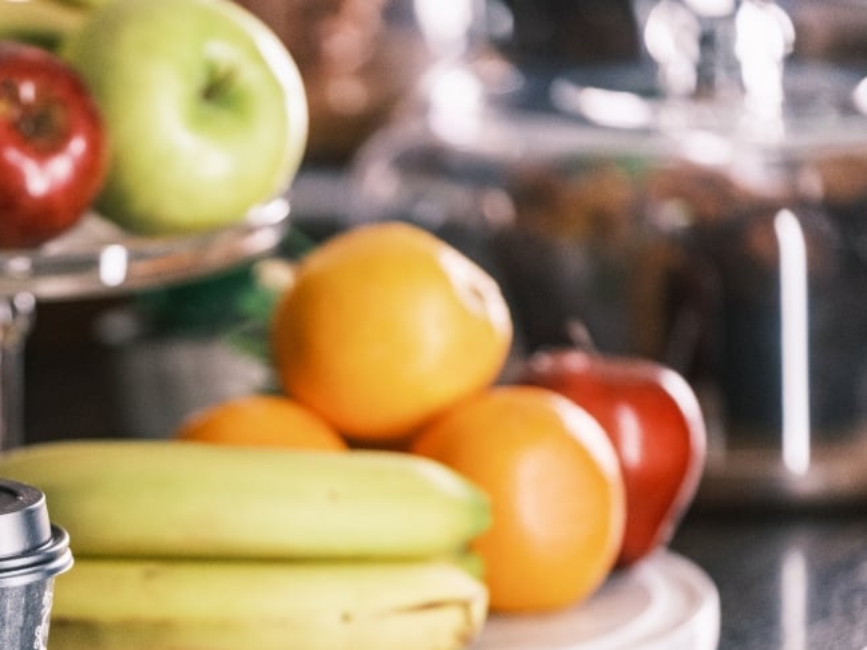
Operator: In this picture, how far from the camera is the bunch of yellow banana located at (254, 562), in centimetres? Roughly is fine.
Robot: about 105 cm
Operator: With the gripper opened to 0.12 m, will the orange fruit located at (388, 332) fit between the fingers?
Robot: yes
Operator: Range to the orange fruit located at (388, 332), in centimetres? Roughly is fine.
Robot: about 114 cm
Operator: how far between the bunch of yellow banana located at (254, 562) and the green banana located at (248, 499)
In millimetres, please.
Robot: about 22 mm
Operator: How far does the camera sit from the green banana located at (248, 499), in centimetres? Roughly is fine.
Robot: about 105 cm
